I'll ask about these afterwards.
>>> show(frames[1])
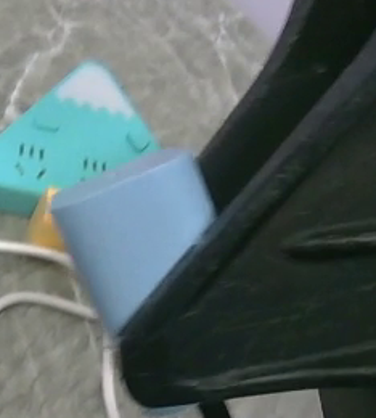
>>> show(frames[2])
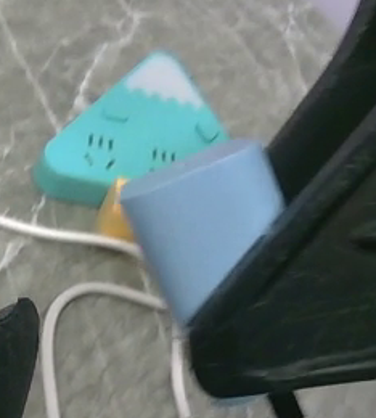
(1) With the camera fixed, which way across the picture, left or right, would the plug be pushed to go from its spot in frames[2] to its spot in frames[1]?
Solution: Left.
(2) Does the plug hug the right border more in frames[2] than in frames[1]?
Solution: Yes.
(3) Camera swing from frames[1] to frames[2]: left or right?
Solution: Left.
